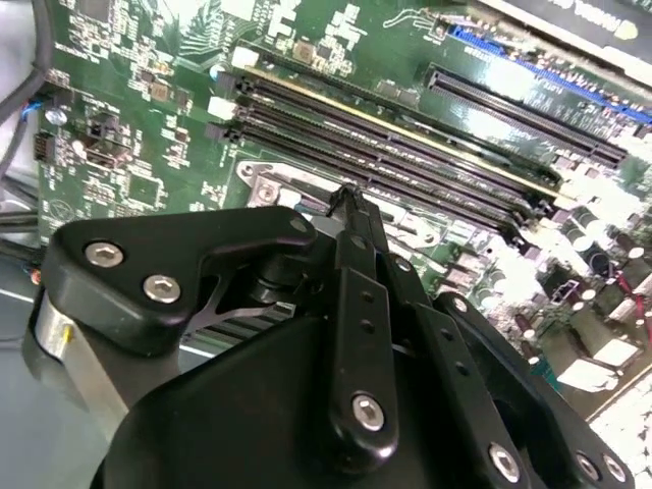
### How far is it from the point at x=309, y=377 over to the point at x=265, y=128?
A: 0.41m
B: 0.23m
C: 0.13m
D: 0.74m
C

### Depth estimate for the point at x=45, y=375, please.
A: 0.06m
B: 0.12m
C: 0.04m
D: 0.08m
D

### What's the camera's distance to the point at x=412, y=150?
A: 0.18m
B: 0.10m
A

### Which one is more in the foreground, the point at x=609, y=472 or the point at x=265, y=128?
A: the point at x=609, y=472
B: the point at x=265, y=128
A

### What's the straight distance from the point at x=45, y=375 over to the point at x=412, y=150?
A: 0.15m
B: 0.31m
A

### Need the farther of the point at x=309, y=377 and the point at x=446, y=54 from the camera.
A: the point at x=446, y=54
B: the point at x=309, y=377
A

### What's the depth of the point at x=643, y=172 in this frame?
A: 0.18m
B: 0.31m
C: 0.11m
A

